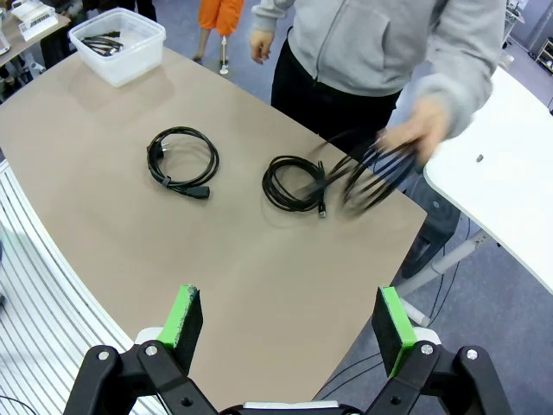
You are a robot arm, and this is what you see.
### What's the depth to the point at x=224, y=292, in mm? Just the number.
527

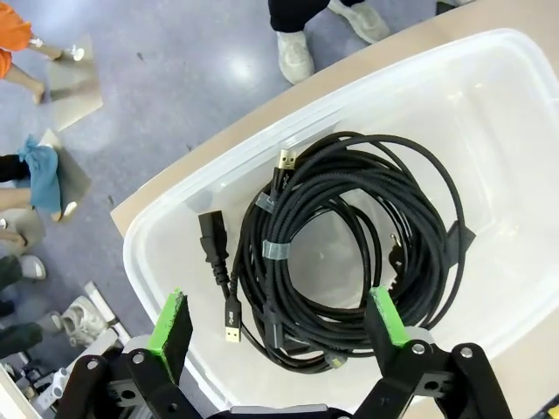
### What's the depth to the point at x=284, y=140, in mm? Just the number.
176

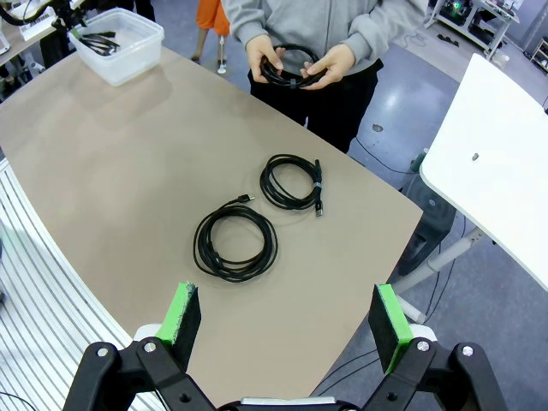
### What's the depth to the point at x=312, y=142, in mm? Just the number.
722

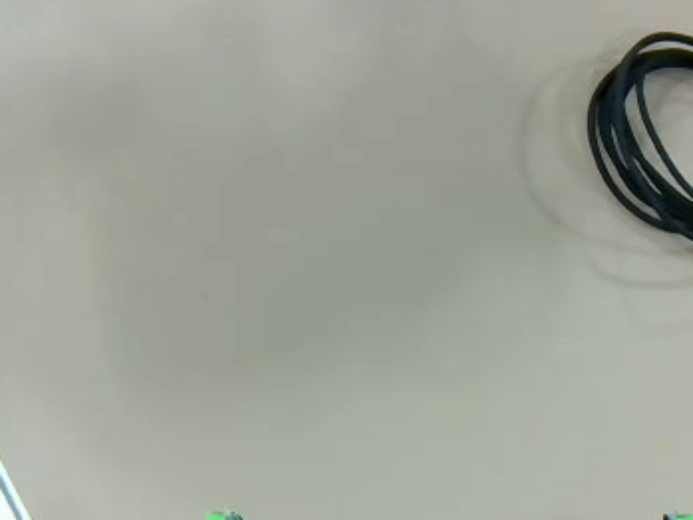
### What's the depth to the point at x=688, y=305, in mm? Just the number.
364

